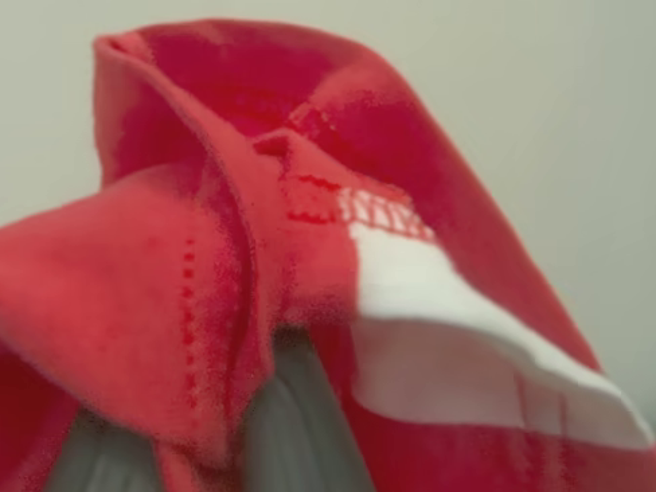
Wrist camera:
The camera is separated from the spot at (58,55) by 50.0 cm.
The distance between the lens and the spot at (463,43) is 60.7 cm.
The spot at (418,10) appears at a camera distance of 58.3 cm.
Of the spot at (512,96) and the spot at (6,127), the lower depth value goes to the spot at (6,127).
Of the spot at (609,167) and the spot at (62,156), the shallower in depth is the spot at (62,156).
